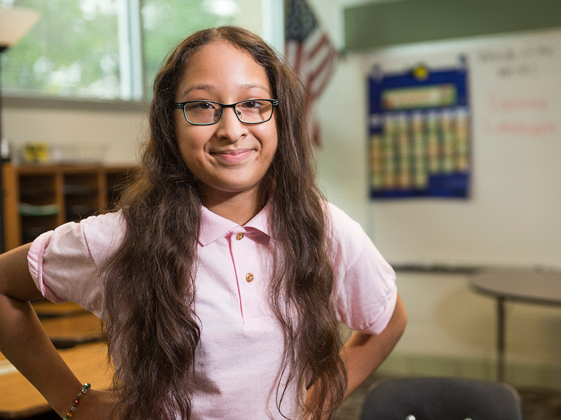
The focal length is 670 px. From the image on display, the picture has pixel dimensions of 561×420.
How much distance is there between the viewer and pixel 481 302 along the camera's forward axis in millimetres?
4397

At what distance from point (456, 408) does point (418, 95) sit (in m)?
3.15

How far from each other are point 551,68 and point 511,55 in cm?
27

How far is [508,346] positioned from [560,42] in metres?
1.94

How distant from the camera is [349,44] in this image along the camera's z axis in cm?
475

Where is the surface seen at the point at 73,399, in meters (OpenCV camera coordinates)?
(-0.36, 0.33, 1.16)

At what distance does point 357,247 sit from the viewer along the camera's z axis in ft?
3.76

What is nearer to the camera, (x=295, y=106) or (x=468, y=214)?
(x=295, y=106)

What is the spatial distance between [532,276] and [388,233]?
1.28m

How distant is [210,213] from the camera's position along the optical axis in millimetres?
1072

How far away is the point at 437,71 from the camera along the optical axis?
4446 mm

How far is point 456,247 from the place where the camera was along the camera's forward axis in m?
4.50

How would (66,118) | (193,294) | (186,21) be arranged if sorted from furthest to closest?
(186,21)
(66,118)
(193,294)

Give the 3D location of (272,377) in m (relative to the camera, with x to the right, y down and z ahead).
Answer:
(-0.01, 0.26, 1.05)

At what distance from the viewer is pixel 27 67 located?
400 centimetres

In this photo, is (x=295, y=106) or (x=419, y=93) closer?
(x=295, y=106)

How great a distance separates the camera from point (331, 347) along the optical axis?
1.10m

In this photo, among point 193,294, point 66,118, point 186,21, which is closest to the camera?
point 193,294

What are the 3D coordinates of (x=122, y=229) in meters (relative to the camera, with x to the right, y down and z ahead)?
(-0.25, 0.03, 1.05)

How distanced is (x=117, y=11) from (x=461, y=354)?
10.6 ft

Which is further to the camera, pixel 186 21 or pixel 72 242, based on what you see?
pixel 186 21

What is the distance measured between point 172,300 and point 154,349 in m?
0.08

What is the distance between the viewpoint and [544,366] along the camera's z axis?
4.19 metres
